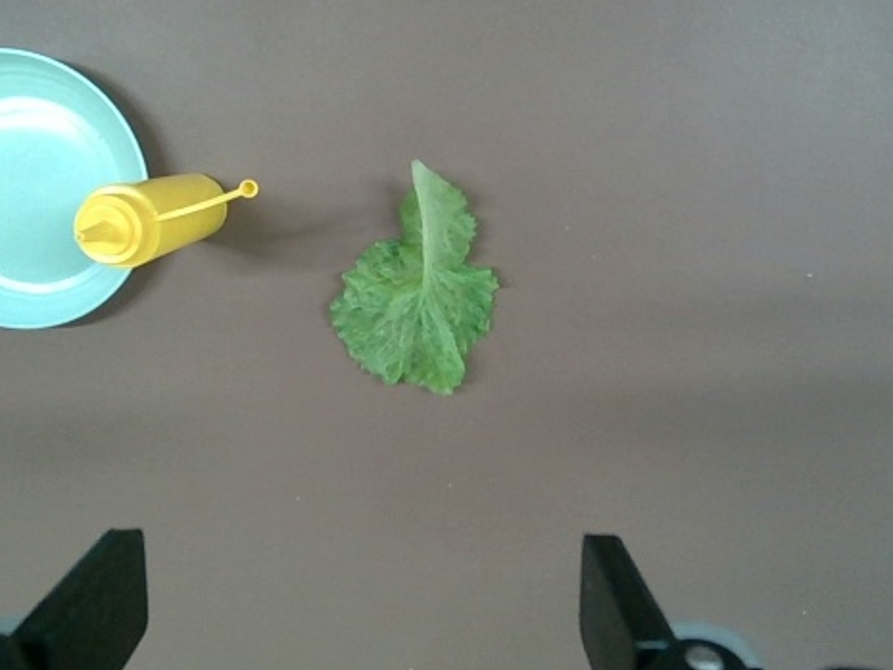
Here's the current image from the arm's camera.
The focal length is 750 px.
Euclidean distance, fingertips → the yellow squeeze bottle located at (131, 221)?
Roughly 292 millimetres.
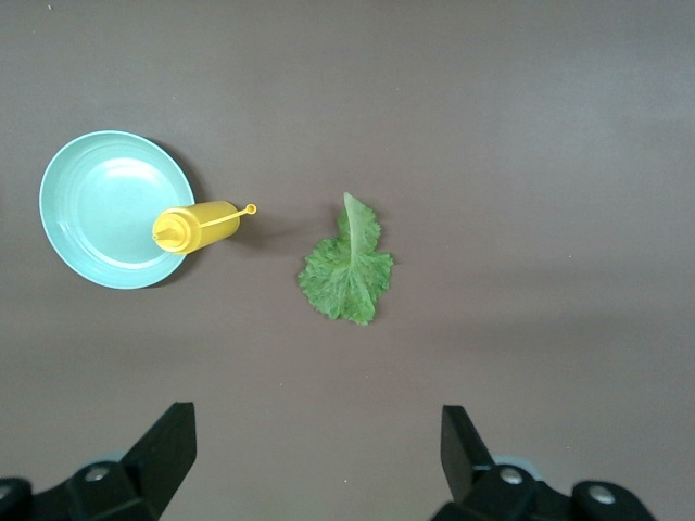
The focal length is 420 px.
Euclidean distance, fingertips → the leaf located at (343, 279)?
Roughly 388 millimetres.
